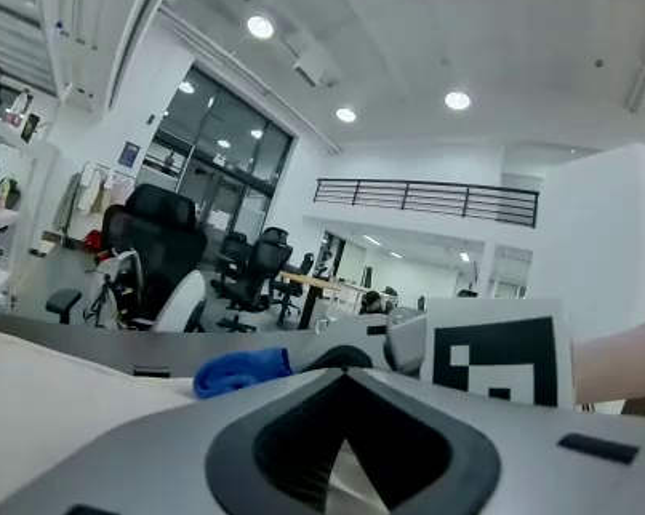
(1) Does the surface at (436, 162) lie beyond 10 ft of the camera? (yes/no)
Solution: Yes.
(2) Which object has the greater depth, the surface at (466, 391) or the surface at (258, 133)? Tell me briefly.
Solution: The surface at (258, 133) is further away.
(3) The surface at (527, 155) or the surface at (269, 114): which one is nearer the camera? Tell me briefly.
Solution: The surface at (527, 155).
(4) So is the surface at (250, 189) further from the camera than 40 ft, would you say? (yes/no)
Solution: No.
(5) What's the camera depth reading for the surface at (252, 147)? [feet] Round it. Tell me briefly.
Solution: I'd say 19 ft.
